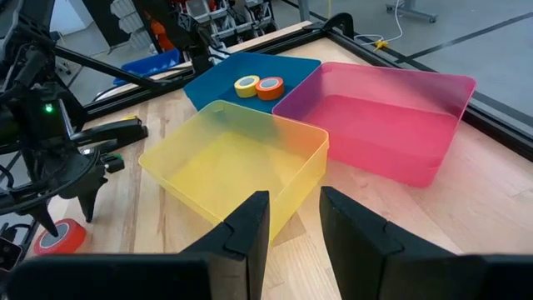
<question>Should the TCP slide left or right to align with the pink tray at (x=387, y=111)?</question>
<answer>Right.</answer>
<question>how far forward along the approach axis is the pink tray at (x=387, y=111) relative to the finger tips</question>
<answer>37.8 cm.</answer>
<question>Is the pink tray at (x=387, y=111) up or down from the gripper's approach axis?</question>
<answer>Down.</answer>
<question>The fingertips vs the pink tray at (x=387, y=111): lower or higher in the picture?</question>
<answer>Lower.</answer>
